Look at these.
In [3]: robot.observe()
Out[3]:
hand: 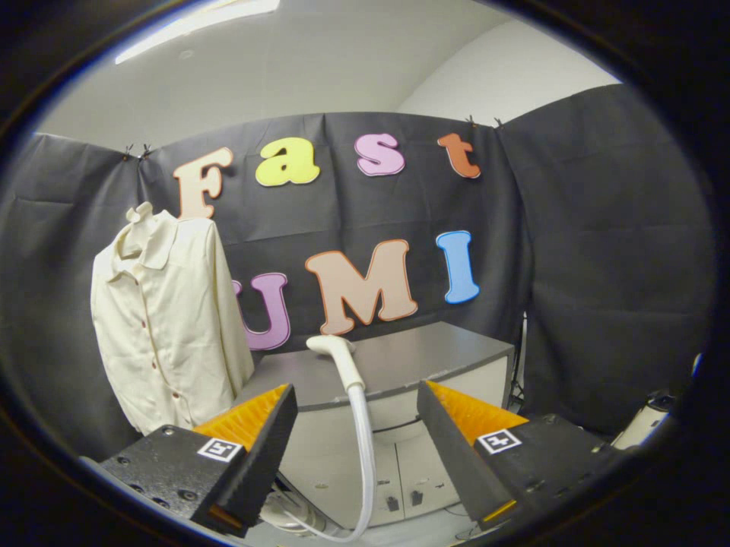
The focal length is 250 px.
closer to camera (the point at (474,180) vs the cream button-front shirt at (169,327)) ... the cream button-front shirt at (169,327)
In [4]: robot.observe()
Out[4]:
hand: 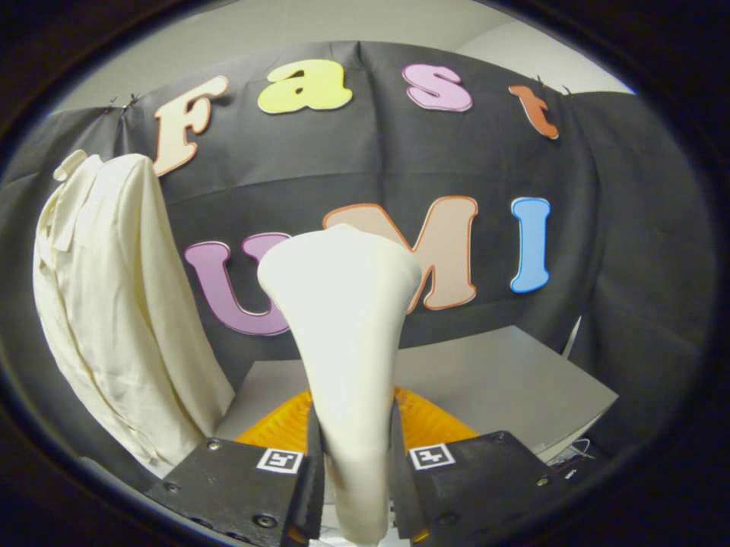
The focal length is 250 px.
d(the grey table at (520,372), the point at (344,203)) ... 50.9 centimeters
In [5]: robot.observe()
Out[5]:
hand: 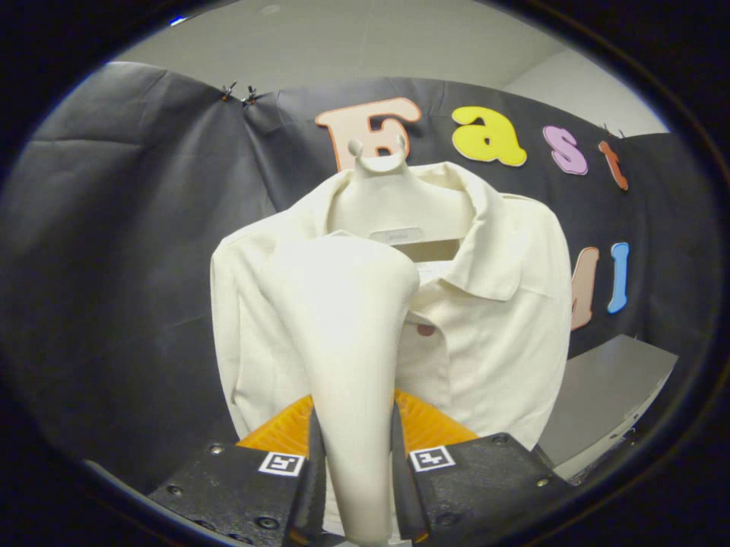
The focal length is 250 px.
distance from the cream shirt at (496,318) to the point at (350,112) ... 68.5 centimeters
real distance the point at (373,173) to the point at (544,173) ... 66.1 centimeters
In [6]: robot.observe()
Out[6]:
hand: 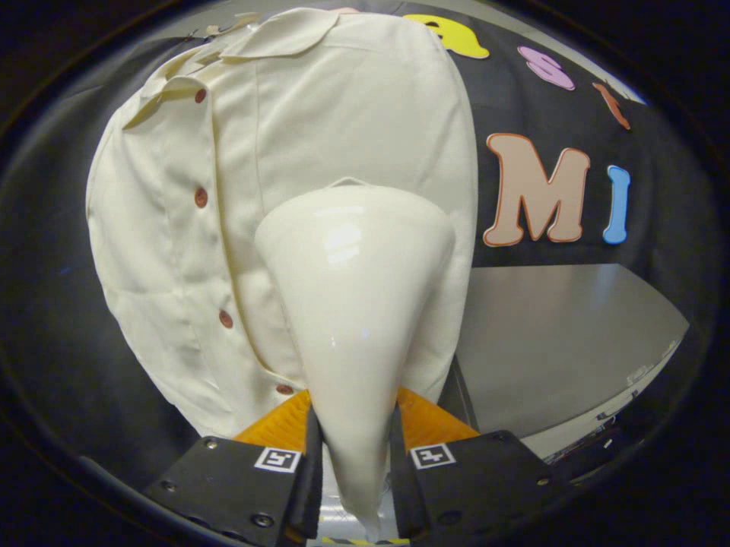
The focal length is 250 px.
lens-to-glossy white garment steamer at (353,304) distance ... 9.5 centimeters
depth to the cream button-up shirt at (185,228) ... 13.0 centimeters
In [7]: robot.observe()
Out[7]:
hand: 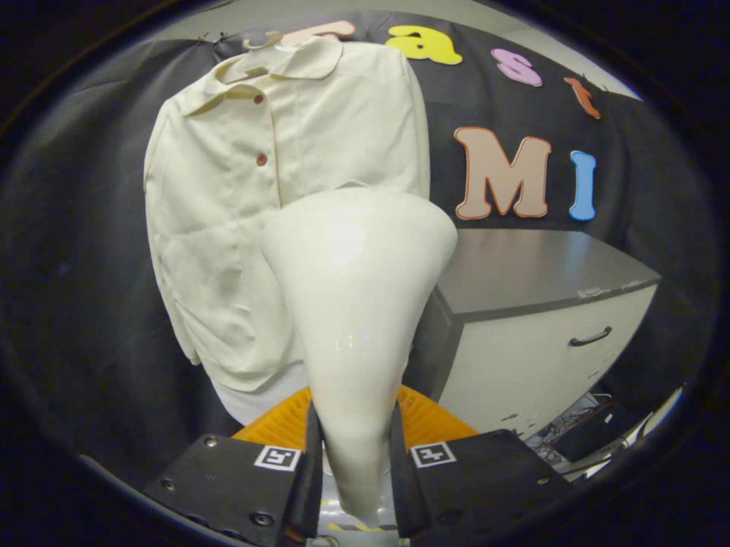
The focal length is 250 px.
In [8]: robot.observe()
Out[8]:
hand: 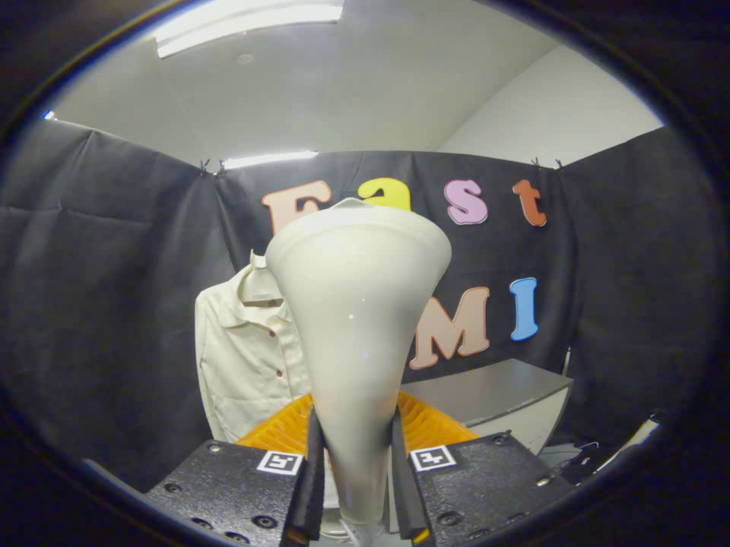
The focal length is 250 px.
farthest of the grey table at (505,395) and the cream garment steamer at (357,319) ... the grey table
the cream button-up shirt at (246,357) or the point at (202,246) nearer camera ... the cream button-up shirt at (246,357)
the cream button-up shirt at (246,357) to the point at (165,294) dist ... 38.8 centimeters
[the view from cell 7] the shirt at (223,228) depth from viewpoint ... 23.9 centimeters
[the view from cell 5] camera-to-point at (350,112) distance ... 54.3 centimeters
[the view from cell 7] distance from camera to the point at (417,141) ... 23.6 centimeters
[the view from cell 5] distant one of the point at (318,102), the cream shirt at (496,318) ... the point at (318,102)
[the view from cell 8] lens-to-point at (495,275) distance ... 87.2 centimeters
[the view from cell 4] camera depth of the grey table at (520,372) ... 33.1 centimeters
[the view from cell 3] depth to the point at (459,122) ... 90.4 centimeters
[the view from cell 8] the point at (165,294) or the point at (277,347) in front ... the point at (277,347)
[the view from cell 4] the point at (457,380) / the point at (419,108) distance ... 65.9 centimeters
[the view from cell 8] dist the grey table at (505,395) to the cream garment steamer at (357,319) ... 59.9 centimeters
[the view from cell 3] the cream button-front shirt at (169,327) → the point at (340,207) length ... 65.3 centimeters
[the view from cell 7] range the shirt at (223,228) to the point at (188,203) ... 6.6 centimeters
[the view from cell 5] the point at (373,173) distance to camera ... 22.4 centimeters
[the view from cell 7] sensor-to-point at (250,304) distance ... 27.4 centimeters
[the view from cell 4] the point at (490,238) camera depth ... 53.1 centimeters
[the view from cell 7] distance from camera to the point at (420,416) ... 9.1 centimeters
